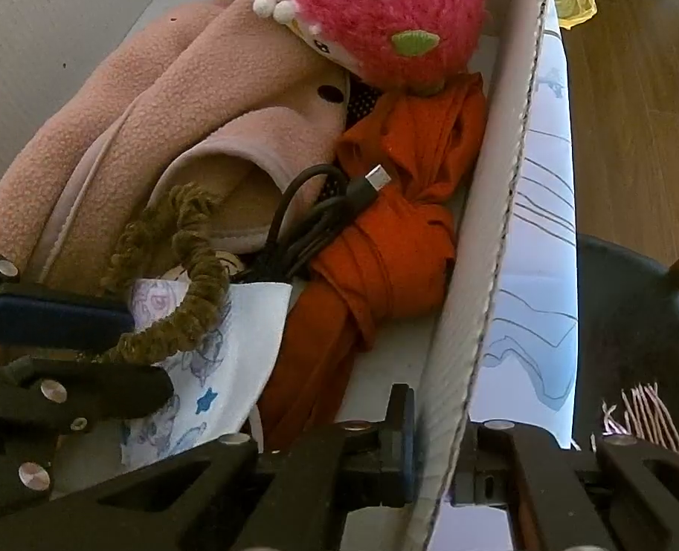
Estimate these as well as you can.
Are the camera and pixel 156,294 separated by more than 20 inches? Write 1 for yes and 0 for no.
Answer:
0
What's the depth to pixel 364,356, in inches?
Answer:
Depth: 7.9 inches.
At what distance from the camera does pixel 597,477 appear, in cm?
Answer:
Pixel 597,477 sits about 7.3 centimetres away.
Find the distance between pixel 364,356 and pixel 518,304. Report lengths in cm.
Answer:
My estimate is 5.9 centimetres.
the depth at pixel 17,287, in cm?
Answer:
I'd estimate 14.7 centimetres.
